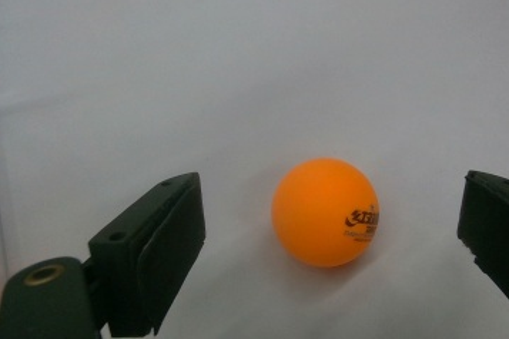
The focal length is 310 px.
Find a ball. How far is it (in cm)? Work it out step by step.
Position in the image: (324, 211)
Edges: (325, 158), (325, 267)
Apparent size = 267 - 158 = 109 px
Actual size ~ 3.8 cm
Distance = focal length * actual size / apparent size = 310 * 3.8 / 109 = 10.8 cm
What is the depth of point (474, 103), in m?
0.176
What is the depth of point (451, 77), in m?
0.185
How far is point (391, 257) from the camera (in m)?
0.131
